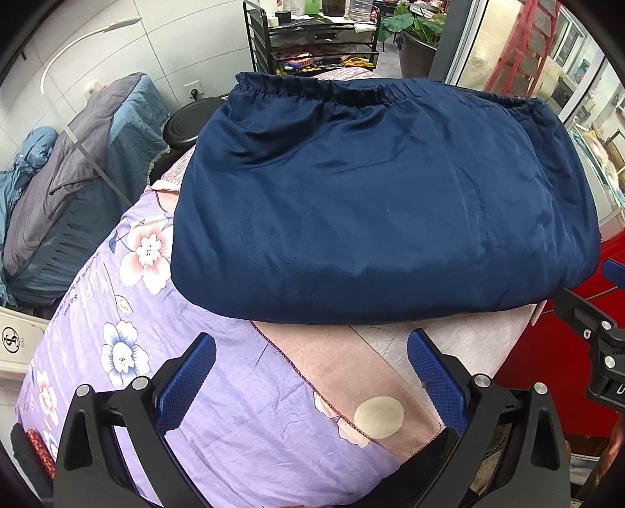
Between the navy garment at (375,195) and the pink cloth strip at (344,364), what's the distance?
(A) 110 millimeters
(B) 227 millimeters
(B) 227 millimeters
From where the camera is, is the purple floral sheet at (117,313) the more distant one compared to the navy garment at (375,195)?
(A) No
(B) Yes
(B) Yes
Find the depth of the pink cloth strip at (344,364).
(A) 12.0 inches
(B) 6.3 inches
(A) 12.0 inches
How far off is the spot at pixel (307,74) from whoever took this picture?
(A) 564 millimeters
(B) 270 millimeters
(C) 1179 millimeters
(A) 564 millimeters
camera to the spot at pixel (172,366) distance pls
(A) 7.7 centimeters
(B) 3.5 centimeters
(A) 7.7 centimeters
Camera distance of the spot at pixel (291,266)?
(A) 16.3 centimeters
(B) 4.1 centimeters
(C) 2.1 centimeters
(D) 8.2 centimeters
(A) 16.3 centimeters
